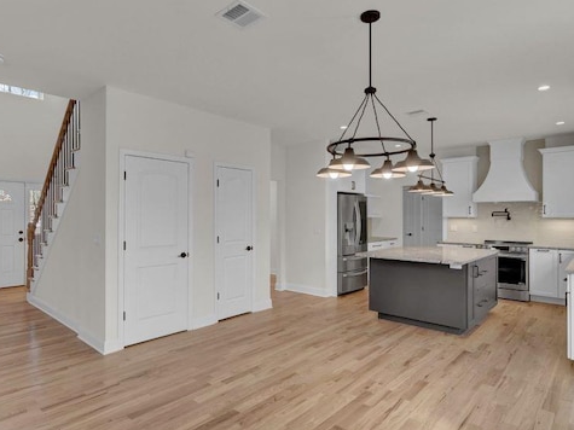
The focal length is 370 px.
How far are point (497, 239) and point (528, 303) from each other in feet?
4.09

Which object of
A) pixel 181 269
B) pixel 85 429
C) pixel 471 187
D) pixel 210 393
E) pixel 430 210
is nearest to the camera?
pixel 85 429

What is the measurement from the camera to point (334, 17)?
98.8 inches

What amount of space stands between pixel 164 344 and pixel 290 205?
11.6ft

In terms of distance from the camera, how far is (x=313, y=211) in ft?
21.5

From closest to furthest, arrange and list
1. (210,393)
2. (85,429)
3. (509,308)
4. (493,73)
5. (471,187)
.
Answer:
(85,429), (210,393), (493,73), (509,308), (471,187)

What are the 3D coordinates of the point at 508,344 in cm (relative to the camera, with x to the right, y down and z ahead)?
(242, 142, 399)

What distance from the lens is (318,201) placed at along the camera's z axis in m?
6.49

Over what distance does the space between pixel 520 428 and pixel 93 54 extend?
4242mm

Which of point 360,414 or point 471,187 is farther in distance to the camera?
point 471,187

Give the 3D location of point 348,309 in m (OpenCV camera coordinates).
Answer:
(0.93, 1.42, 5.51)

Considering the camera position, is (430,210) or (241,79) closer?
(241,79)

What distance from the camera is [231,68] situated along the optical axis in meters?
3.41

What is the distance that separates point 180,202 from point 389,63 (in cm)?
282

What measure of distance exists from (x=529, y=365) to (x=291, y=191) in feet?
14.7

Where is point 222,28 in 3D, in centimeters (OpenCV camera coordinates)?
(-46, -134, 268)

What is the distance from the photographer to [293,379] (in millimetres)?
3161

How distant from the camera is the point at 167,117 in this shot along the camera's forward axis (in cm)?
442

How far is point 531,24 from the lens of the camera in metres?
2.61

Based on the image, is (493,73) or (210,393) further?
(493,73)

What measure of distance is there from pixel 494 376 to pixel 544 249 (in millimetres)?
3562

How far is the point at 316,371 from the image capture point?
10.9ft

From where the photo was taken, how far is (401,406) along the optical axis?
8.86ft
